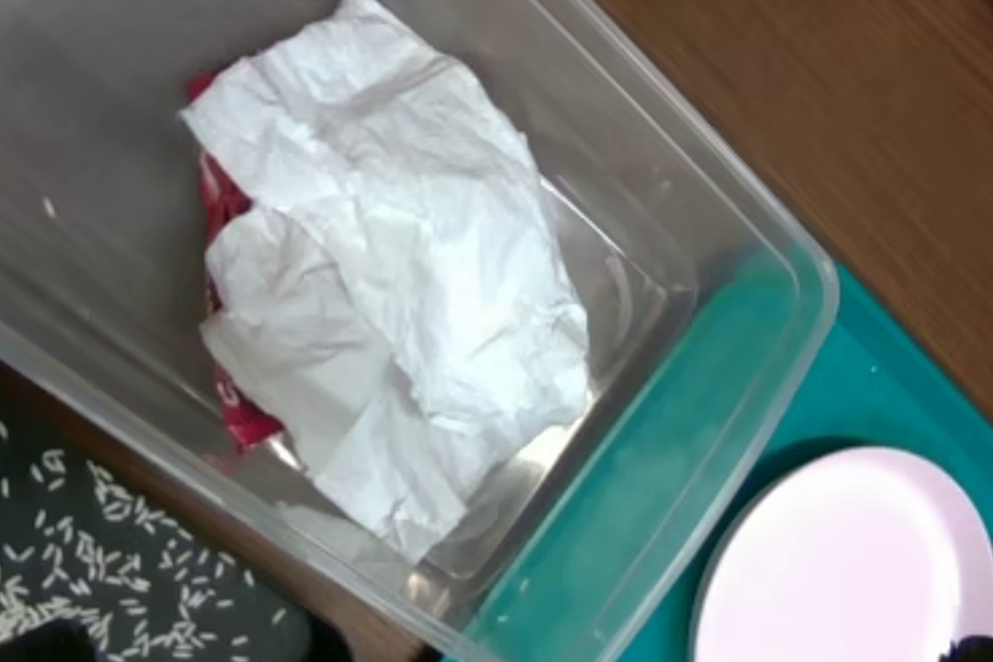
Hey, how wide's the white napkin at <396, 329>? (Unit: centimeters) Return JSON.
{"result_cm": 17.6}

